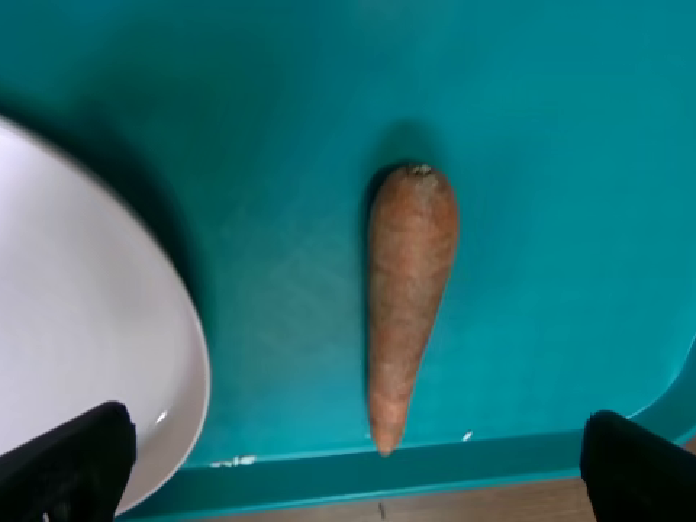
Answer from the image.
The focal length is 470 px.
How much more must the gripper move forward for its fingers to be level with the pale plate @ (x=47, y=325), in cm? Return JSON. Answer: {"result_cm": 6.6}
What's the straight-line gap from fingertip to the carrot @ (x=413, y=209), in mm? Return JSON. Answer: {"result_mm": 68}
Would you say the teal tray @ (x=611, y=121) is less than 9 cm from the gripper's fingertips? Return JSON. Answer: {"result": false}
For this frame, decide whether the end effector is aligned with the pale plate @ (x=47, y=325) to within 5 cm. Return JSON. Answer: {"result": false}
